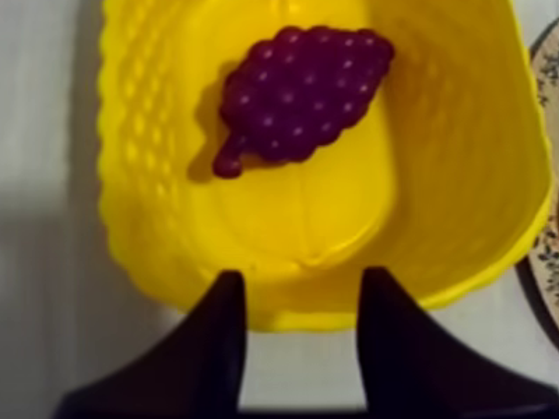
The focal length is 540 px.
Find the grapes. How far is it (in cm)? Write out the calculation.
Location: (302, 94)
Endpoints: (284, 27), (313, 153)
Span in the image = sqrt((313 - 284)**2 + (153 - 27)**2) = 129 px
Physical span ~ 7.1 cm
Distance = focal length * physical span / span in the image = 540 * 7.1 / 129 = 29.7 cm
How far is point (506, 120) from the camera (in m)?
0.247
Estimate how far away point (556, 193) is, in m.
0.332
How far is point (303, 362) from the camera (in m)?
0.301
